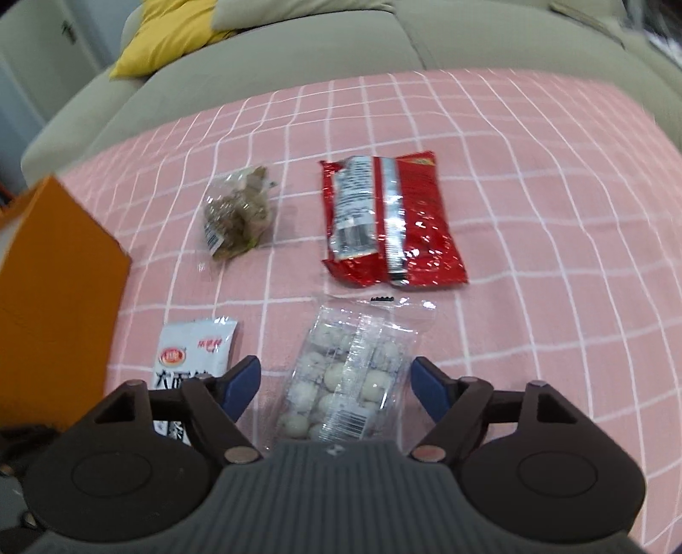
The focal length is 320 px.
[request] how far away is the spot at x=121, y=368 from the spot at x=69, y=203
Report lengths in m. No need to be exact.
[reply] It's about 0.13 m.
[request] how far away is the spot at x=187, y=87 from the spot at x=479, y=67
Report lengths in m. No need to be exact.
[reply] It's about 0.50 m.
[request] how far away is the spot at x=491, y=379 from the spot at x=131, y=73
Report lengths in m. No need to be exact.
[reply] It's about 1.07 m.
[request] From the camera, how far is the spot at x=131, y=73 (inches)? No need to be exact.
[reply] About 24 in from the camera.
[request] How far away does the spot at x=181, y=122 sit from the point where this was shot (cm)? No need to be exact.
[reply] Somewhere near 37 cm.
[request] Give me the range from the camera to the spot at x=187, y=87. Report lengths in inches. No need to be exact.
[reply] That's 18 in.
